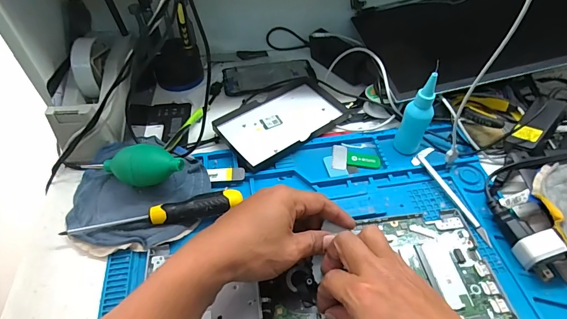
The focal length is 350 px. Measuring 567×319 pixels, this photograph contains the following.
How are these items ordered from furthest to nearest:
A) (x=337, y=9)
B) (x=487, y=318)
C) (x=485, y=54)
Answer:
1. (x=485, y=54)
2. (x=337, y=9)
3. (x=487, y=318)

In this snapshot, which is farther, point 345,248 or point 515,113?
point 515,113

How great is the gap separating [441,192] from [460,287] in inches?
4.99

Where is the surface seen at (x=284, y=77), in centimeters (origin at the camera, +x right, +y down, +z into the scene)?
(0.1, -14.1, 60.2)

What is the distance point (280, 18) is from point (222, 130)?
0.271m

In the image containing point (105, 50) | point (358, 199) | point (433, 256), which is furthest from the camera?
point (105, 50)

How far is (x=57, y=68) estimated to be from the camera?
1.546ft

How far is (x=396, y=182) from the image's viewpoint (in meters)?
0.459

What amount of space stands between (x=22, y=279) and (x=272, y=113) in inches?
14.24

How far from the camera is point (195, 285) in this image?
0.272 m

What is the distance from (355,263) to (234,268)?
10.3 centimetres

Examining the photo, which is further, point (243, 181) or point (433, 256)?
point (243, 181)

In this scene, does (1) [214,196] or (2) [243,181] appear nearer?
(1) [214,196]

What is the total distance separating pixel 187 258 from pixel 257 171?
0.640ft

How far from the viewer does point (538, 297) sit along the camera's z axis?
0.358m

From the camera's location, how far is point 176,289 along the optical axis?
0.867 ft

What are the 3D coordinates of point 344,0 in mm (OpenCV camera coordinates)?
(108, -280, 619)

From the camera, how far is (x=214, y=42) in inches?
25.07

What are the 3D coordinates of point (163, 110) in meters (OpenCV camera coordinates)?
(-0.186, -0.076, 0.545)

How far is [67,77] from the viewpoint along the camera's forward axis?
1.566 ft

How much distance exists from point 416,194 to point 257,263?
249 millimetres

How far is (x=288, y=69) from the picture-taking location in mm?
615

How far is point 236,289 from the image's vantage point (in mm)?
365
